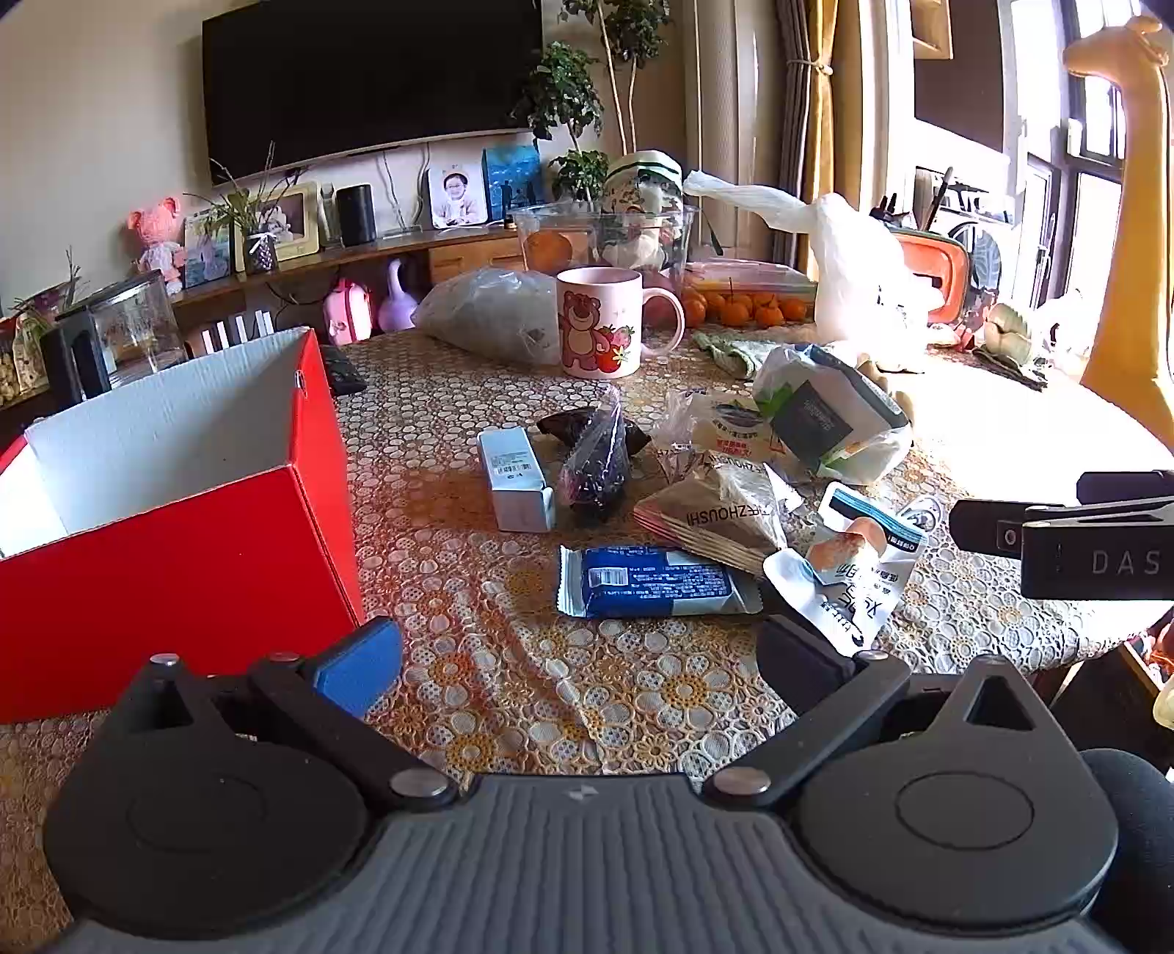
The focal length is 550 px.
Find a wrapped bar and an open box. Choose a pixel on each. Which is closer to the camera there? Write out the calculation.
Wrapped bar: at (652, 583), depth ≈ 26.3 cm
Open box: at (183, 514), depth ≈ 17.1 cm
Compare the depths: 17.1 < 26.3
Closer: open box
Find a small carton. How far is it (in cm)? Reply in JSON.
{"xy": [513, 478], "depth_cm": 31.7}
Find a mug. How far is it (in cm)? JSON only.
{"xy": [599, 318], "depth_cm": 48.0}
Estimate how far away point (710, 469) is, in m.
0.286
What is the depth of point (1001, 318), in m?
0.548
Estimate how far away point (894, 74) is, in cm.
115.2
